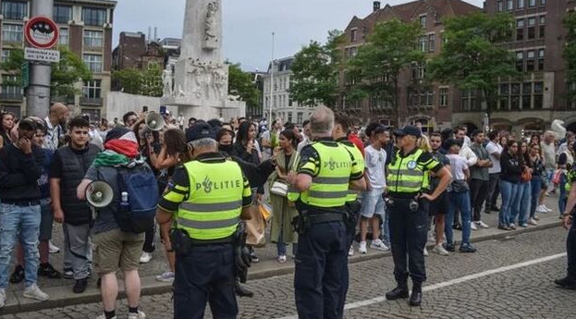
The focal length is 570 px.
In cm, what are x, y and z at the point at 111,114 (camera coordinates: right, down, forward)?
(-838, -215, 2697)

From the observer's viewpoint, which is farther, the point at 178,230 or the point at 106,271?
the point at 106,271

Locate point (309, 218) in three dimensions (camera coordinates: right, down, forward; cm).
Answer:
(19, 53, 509)

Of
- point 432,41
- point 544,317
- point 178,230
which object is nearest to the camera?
point 178,230

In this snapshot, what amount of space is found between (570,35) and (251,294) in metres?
45.5

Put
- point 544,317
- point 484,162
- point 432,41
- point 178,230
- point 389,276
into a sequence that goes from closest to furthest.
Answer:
point 178,230, point 544,317, point 389,276, point 484,162, point 432,41

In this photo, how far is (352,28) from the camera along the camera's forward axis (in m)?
71.6

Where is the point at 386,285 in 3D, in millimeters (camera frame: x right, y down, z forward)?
(1287, 1652, 7512)

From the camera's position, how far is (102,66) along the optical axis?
6915cm

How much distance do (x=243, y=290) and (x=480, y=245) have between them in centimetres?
561

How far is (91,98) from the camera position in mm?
68627

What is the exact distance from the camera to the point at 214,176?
422cm

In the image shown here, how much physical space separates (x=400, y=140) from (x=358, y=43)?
65.9 metres

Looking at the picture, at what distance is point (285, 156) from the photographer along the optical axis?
779 cm

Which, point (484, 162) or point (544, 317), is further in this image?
point (484, 162)

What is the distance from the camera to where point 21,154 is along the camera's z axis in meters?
6.00

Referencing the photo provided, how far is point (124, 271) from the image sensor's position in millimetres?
5489

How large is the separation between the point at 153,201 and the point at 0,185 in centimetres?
184

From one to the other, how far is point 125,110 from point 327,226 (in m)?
23.9

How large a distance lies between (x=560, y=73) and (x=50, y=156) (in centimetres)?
5022

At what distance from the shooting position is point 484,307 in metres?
6.60

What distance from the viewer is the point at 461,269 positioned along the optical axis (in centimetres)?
854
